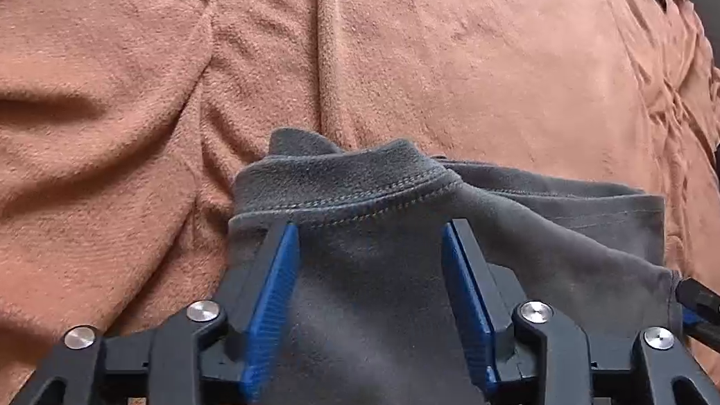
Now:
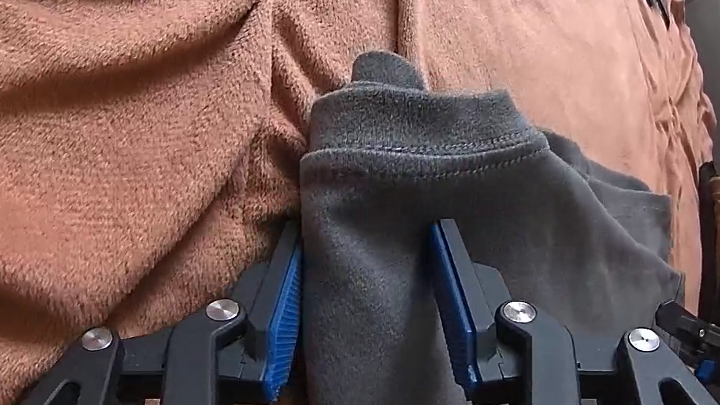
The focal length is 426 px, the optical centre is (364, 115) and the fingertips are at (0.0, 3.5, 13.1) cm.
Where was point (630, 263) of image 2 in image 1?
[605, 273]
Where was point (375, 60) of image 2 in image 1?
[282, 136]
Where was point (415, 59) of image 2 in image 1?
[336, 121]
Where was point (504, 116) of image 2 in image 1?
[401, 162]
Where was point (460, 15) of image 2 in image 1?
[390, 66]
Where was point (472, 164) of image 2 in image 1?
[369, 209]
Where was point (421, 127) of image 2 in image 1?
[312, 186]
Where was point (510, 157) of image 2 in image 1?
[410, 197]
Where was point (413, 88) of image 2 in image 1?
[308, 154]
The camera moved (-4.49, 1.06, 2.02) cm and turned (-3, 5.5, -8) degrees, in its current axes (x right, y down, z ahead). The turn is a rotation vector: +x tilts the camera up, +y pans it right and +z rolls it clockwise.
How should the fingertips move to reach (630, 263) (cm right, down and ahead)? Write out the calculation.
In image 1: (605, 273)
Lens distortion: too large to triangulate
Estimated depth ≈ 17.7 cm
Right of the camera ≈ 13.6 cm
Down from the camera ≈ 7.6 cm
From the fingertips = (right, down, depth) − fingertips = (13.6, 7.6, 17.7) − (0.0, 3.5, 13.1) = (13.6, 4.1, 4.6) cm
Would the fingertips close on that exact spot? no
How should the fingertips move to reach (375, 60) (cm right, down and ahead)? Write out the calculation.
In image 1: (282, 136)
Lens distortion: small
With the camera's turn undone = (282, 136) rotated by (3, -5.5, 8) degrees = (238, 99)
Disparity in x = 238 − 375 = -137 px
Pixels from centre = 238 − 364 = -126 px
Depth = (focal length × move right − pixels from centre × move ahead) / disparity = (426 × (-4.49) − (-126) × 2.02) / (-137) = (-1912.74 − (-254.52)) / (-137) = -1658.22 / (-137) = 12.1 cm
Right of the camera = (x − centre x) × depth / focal length = (375 − 364) × 12.1 / 426 = 0.3 cm
Down from the camera = (y − centre y) × depth / focal length = (60 − 115) × 12.1 / 426 = -1.6 cm
From the fingertips = (right, down, depth) − fingertips = (0.3, -1.6, 12.1) − (0.0, 3.5, 13.1) = (0.3, -5.1, -1.0) cm
Would the fingertips close on that exact spot? no
